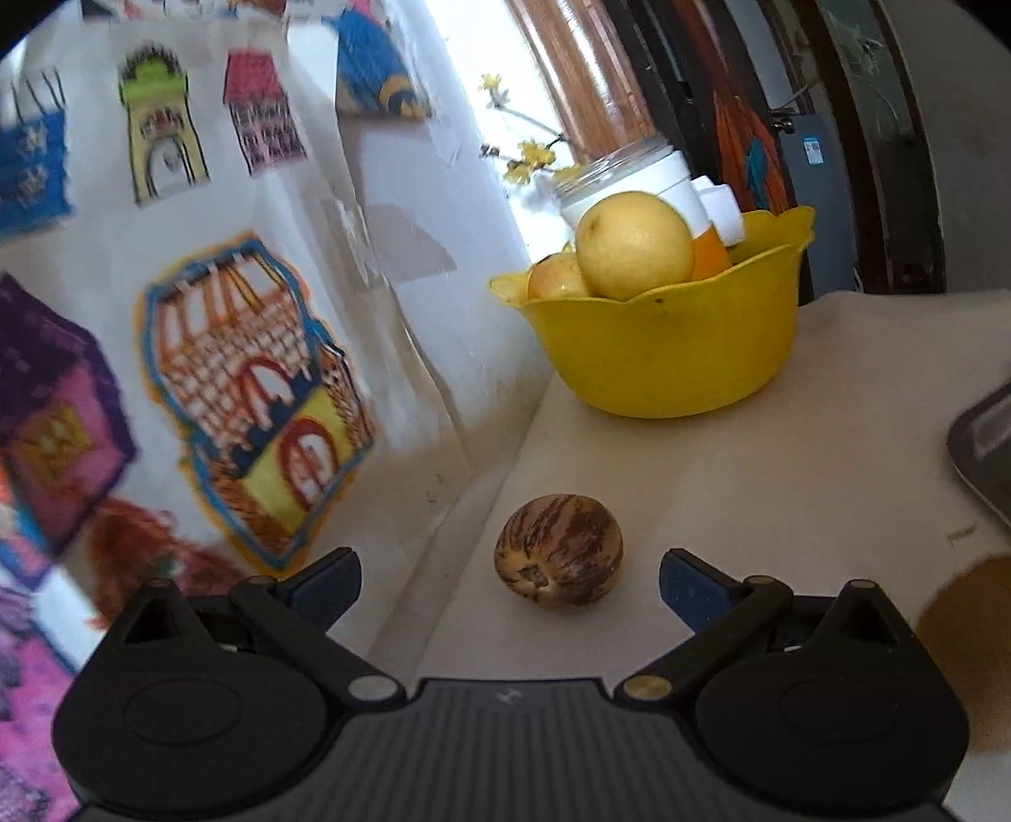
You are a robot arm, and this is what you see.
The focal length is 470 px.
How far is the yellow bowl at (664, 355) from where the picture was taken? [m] It's 0.225 m away.
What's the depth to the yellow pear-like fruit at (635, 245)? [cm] The depth is 18.3 cm.
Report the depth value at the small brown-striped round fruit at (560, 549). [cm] It's about 17.1 cm away.
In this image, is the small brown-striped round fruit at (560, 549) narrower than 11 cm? Yes.
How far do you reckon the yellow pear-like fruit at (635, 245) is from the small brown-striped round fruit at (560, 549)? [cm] Roughly 12.9 cm.
